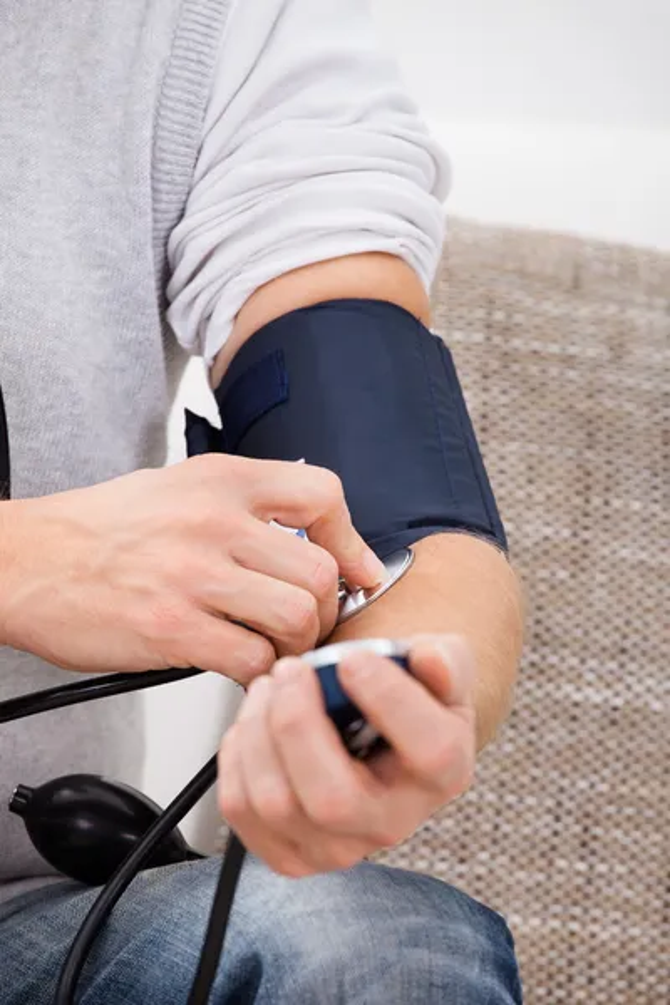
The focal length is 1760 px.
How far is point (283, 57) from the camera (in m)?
1.00
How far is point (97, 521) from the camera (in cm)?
84.2
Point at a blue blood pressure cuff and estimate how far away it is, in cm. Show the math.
Position in the image: (360, 417)
Edge pixels: (247, 344), (505, 535)
Apparent span = sqrt((505 - 247)^2 + (535 - 344)^2) = 321 px
Physical span: about 17.6 cm
Distance from the camera = focal length * physical span / apparent span = 1760 * 17.6 / 321 = 96.5 cm
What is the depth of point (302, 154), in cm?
100.9
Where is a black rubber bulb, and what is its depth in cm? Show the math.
Position in the image: (92, 826)
Edge pixels: (10, 806), (201, 856)
Apparent span = sqrt((201 - 10)^2 + (856 - 806)^2) = 197 px
Physical span: about 10.1 cm
Distance from the camera = focal length * physical span / apparent span = 1760 * 10.1 / 197 = 90.2 cm
